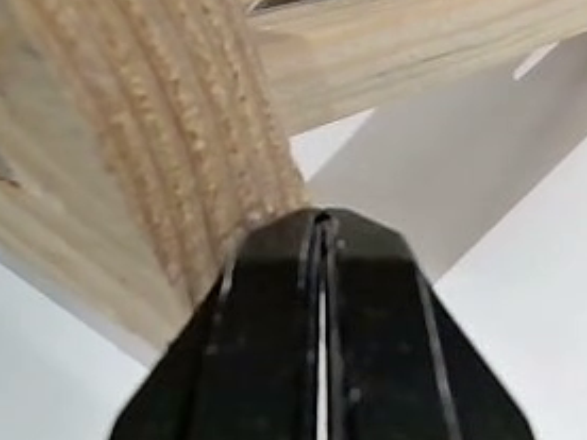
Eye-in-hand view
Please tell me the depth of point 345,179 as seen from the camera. Depth: 253 millimetres.
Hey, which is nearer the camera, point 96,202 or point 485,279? Point 96,202 is the nearer one.
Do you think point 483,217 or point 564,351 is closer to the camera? Point 564,351 sits closer.
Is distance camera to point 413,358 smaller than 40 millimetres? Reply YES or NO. NO.
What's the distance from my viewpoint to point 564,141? Somewhere near 217 millimetres.
